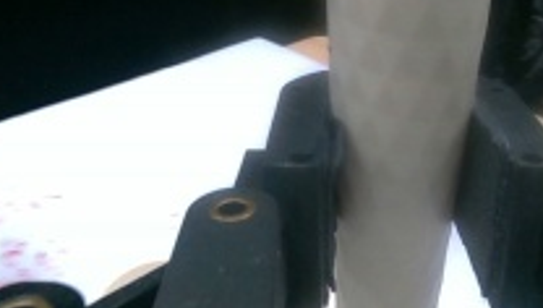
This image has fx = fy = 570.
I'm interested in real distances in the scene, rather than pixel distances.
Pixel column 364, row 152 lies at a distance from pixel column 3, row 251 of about 316 mm.
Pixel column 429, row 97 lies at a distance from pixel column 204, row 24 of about 1299 mm.
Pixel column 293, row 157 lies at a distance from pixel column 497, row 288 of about 35 mm.
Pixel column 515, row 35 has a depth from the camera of 1683 mm.
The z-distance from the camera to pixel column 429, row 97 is 78 mm.
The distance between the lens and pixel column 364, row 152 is 86 mm.
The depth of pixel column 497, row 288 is 79 mm.
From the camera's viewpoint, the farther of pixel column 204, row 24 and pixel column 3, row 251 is pixel column 204, row 24.
